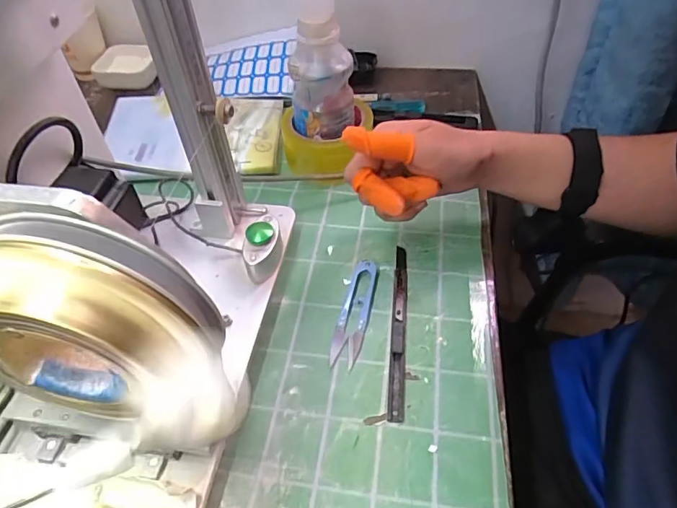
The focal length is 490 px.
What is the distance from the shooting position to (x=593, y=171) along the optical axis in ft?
1.35

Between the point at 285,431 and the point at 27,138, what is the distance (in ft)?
0.89

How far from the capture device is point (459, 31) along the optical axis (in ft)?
2.06

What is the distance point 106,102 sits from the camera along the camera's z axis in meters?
0.68

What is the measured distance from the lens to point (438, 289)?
16.53 inches

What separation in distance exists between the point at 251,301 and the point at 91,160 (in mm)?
187

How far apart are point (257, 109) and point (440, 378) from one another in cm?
39.0

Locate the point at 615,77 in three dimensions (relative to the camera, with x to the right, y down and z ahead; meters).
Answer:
(0.317, -0.202, 0.559)

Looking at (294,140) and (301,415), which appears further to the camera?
(294,140)

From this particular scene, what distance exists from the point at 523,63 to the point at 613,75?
12.4 centimetres

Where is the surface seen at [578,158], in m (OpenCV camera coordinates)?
(0.207, -0.082, 0.420)

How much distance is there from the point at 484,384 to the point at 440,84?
0.42m

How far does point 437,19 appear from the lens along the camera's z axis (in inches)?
24.51

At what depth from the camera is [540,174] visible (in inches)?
16.02

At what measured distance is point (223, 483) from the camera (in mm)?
324

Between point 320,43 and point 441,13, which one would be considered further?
point 441,13

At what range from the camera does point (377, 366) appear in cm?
37.6

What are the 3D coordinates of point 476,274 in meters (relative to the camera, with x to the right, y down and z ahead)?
(0.121, 0.018, 0.430)

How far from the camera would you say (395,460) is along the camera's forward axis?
0.33 metres

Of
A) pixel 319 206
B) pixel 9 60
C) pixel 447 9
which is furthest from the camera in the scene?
pixel 447 9

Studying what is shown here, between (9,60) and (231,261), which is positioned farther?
(231,261)

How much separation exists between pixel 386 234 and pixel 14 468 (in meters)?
0.33

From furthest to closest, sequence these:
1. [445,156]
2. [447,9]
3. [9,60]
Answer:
[447,9] → [445,156] → [9,60]
